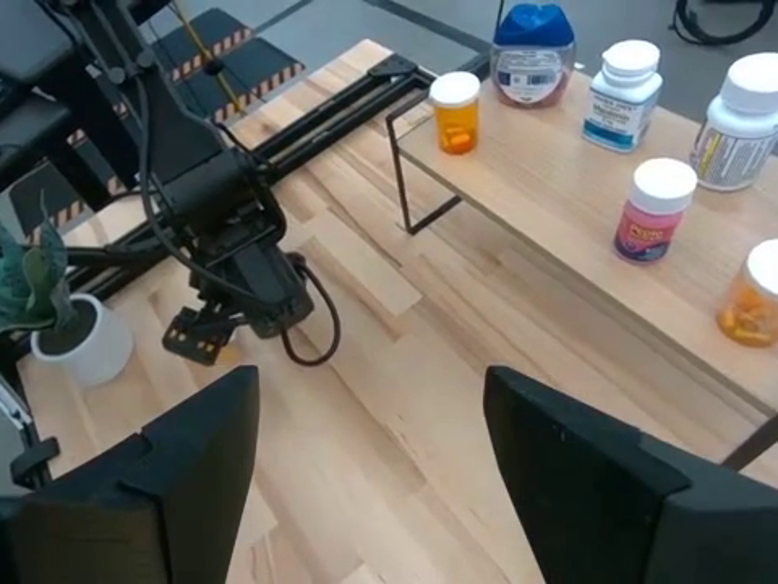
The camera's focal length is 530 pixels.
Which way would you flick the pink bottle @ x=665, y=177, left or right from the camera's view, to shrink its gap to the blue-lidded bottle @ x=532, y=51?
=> Left
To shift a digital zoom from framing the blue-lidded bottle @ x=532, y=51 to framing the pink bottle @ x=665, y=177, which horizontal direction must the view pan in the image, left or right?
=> Right
